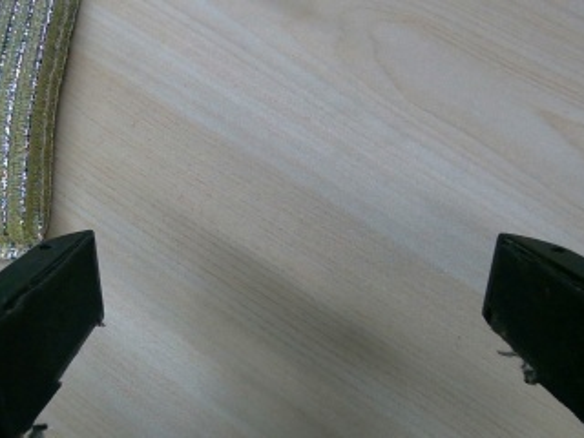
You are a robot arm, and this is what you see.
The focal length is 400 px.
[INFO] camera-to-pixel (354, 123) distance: 6 inches.
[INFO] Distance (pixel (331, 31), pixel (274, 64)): 1 inch.
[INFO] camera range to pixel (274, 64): 6 inches.
